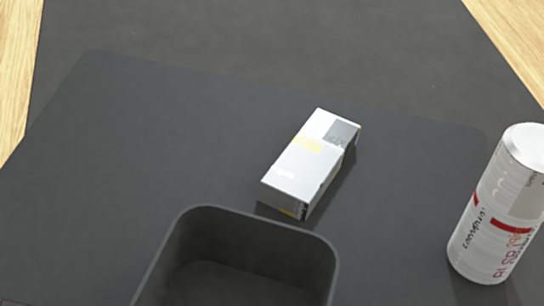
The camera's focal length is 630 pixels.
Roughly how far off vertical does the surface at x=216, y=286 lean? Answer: around 90°
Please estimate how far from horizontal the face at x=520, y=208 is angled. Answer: around 90°
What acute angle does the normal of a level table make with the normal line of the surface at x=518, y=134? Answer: around 0°
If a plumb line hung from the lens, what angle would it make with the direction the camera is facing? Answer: around 47°
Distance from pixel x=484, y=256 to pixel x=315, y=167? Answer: around 6.1 inches
